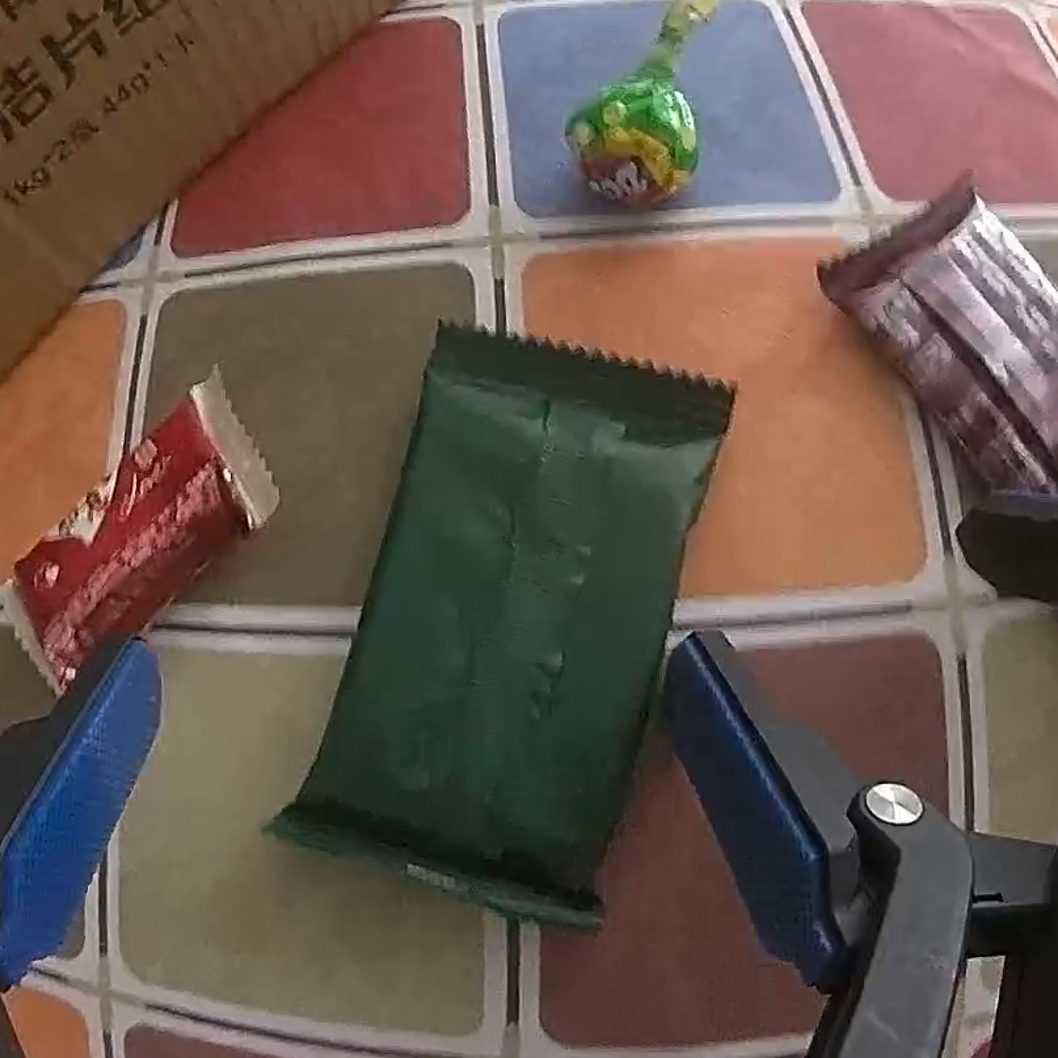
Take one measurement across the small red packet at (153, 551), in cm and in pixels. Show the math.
True size ≈ 2.3 cm
Endpoints: (99, 487), (187, 590)
Size in pixels = sqrt((187 - 99)^2 + (590 - 487)^2) = 135 px
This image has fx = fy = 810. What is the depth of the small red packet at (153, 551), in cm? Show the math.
Depth = focal length * true size / size in pixels = 810 * 2.3 / 135 = 13.8 cm
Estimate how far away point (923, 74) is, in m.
0.146
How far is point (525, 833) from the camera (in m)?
0.105
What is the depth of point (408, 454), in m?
0.133
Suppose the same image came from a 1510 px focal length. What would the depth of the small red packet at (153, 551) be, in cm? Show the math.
Depth = focal length * true size / size in pixels = 1510 * 2.3 / 135 = 25.7 cm
